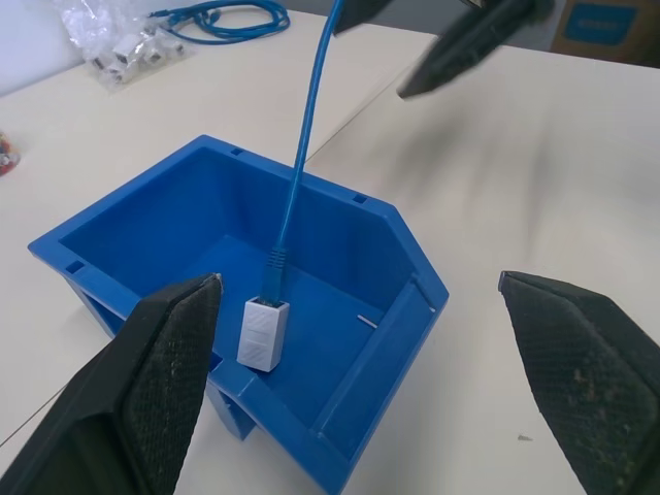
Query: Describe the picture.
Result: A blue cable with a white block on its end hangs into an open blue bin on a white table, with dark gripper fingers in the foreground and a bag of small parts and a coiled cable behind.
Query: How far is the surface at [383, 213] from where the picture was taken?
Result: Roughly 19.4 cm from the viewpoint.
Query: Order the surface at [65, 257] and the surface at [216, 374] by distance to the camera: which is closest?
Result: The nearer one is the surface at [216, 374].
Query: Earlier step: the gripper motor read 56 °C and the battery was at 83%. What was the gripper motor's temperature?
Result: The gripper motor's temperature was 56 °C.
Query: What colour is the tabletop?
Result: White
